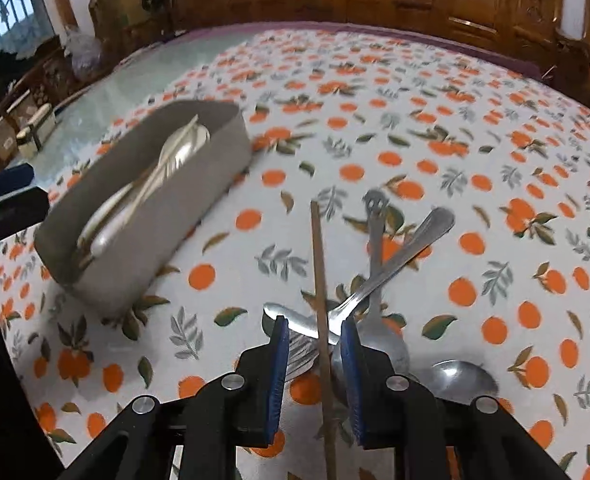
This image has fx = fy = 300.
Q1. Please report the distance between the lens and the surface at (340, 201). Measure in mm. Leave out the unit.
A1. 228

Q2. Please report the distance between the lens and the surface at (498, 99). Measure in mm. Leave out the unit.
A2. 318

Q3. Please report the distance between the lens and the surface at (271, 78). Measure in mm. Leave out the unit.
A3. 401

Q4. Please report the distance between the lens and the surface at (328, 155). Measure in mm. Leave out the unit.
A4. 264

